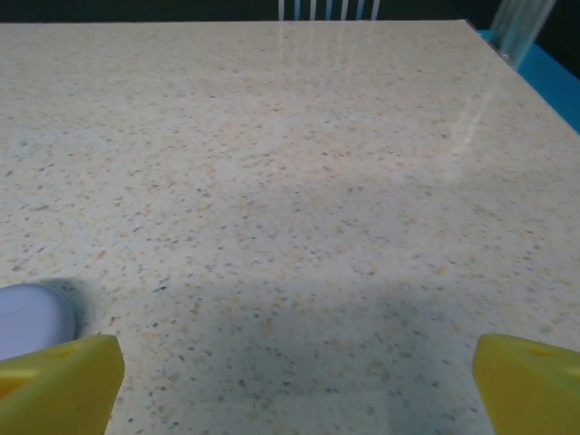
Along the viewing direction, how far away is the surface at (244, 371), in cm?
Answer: ~16.0 cm
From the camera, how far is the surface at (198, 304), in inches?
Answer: ~7.1 in
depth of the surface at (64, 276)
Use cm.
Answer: ~18.9 cm
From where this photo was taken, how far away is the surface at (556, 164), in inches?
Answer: ~10.2 in
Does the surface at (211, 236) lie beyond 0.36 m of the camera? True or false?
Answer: false
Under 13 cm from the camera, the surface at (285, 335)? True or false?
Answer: false
